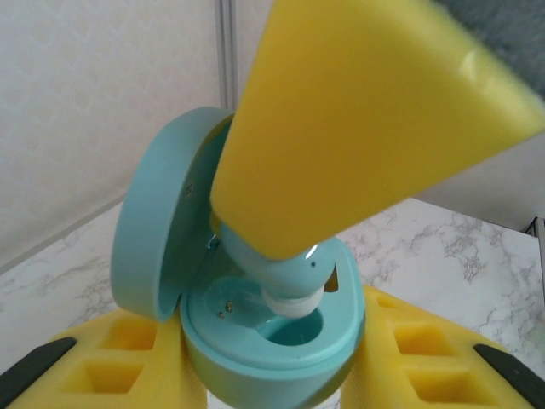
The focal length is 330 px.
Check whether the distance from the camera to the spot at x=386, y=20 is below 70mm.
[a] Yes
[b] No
[a]

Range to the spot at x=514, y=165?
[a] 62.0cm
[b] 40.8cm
[a]

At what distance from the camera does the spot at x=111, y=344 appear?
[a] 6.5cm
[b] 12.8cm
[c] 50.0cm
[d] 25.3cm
[a]

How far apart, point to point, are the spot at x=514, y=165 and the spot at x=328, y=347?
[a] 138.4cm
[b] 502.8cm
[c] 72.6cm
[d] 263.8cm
[c]

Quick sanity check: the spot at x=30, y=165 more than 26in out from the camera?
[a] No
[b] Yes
[a]

